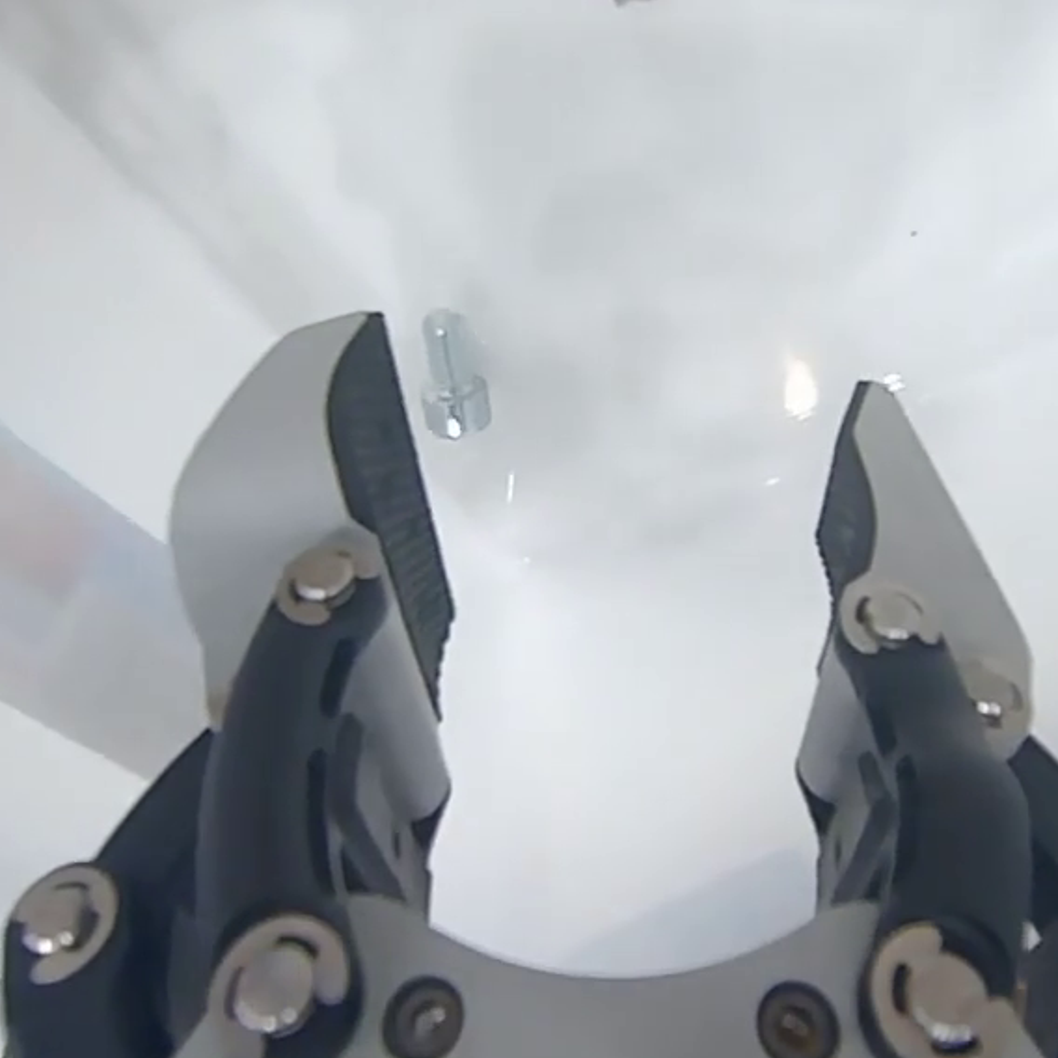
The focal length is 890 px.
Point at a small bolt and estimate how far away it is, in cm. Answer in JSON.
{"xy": [457, 375], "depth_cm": 17.1}
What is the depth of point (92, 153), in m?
0.141
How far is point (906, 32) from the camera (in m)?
0.139
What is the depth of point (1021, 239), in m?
0.163
